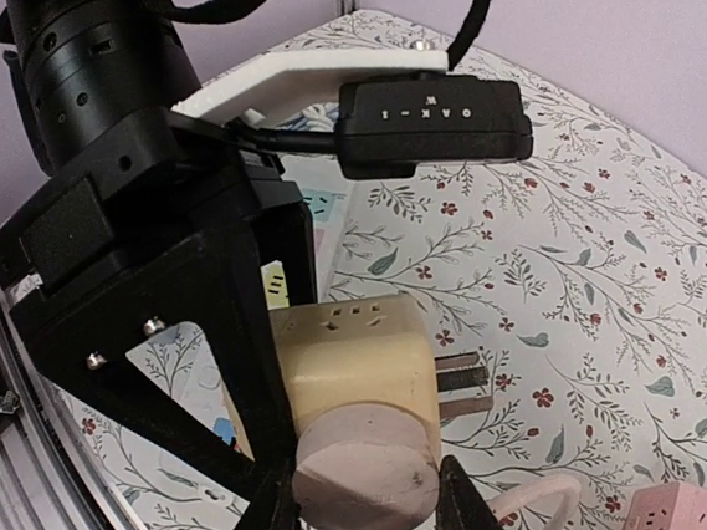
### Looking at this photo, what's the depth of the plug at pixel (365, 473)?
(A) 1.1 inches
(B) 0.6 inches
(C) 3.3 inches
(D) 1.9 inches
C

